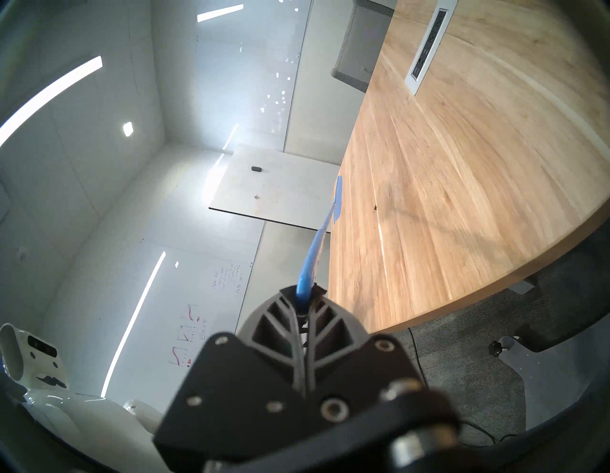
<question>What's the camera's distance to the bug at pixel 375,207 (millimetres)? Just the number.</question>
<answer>655</answer>
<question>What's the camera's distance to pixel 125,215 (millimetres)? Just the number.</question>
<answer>2441</answer>
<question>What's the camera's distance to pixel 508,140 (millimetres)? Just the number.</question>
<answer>244</answer>
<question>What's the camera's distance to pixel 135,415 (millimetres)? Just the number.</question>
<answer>325</answer>
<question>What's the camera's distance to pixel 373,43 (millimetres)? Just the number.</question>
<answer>1030</answer>
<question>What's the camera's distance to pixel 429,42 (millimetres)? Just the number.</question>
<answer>479</answer>
